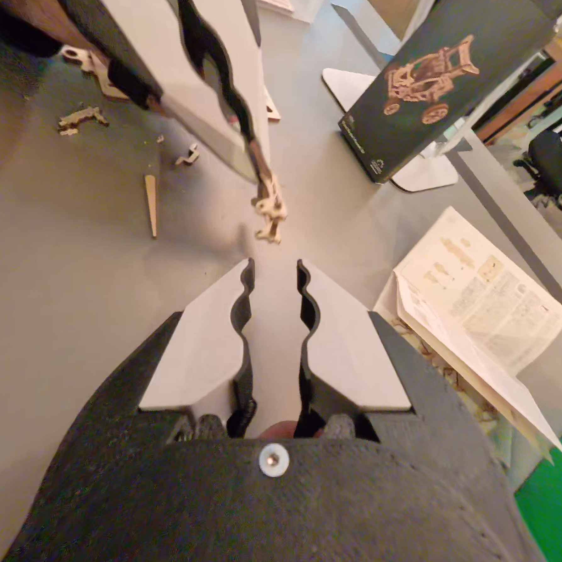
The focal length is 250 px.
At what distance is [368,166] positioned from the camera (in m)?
0.298

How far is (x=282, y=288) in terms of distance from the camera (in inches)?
7.74

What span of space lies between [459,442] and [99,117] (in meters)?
0.271

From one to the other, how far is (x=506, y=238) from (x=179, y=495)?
0.502m

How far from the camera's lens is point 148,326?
0.149m

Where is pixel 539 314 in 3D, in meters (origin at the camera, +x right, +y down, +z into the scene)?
(0.257, 0.033, 0.255)

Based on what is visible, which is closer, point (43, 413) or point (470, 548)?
point (470, 548)

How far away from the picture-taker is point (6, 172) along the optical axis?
0.500 feet

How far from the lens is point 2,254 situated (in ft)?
0.442

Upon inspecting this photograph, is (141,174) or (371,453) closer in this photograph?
(371,453)

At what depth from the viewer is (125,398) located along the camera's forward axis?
0.063 meters

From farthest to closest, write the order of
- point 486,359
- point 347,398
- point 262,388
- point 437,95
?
point 437,95 > point 486,359 > point 262,388 > point 347,398

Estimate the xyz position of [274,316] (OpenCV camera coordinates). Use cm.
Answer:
(-0.5, 2.6, 18.4)

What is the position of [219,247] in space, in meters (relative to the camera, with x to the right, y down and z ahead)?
(-0.047, -0.025, 0.190)

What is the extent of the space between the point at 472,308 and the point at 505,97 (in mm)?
1949

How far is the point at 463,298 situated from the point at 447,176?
0.751 ft

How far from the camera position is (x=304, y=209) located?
9.53 inches

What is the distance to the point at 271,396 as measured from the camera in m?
0.160

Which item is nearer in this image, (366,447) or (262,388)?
(366,447)

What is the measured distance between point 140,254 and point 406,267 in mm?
233

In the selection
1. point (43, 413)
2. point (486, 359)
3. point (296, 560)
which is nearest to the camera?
point (296, 560)

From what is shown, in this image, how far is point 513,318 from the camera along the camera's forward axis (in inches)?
9.97

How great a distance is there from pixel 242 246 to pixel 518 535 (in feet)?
0.606
